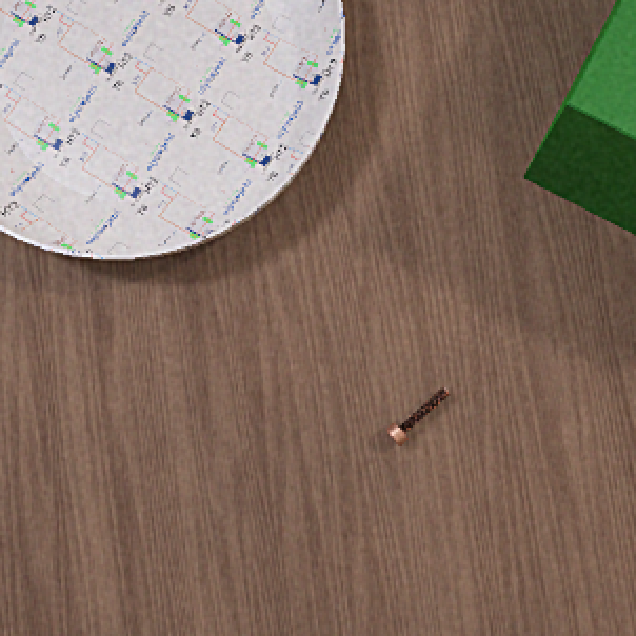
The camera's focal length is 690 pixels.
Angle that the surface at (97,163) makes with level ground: 0°
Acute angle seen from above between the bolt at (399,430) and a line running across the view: 41°
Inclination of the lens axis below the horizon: 80°
